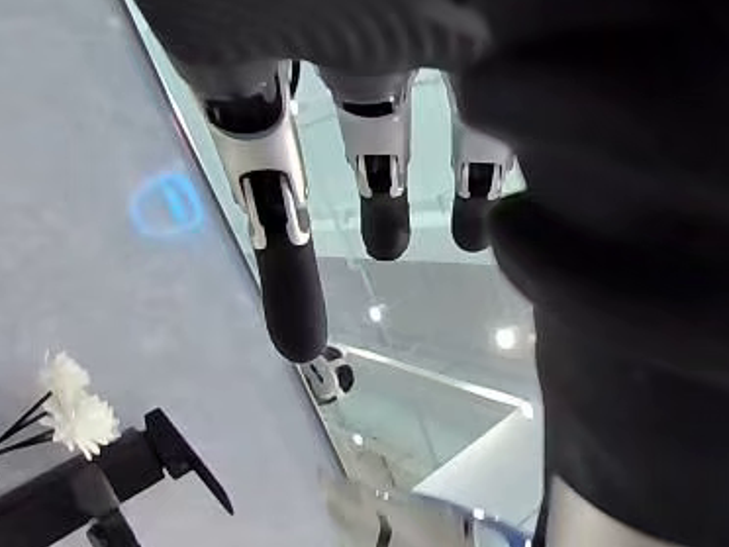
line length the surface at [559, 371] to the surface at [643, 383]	10 millimeters.
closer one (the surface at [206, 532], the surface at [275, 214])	The surface at [275, 214].
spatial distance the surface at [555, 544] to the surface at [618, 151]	50 millimeters.
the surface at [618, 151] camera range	51 millimeters.
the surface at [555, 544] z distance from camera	72 millimeters.
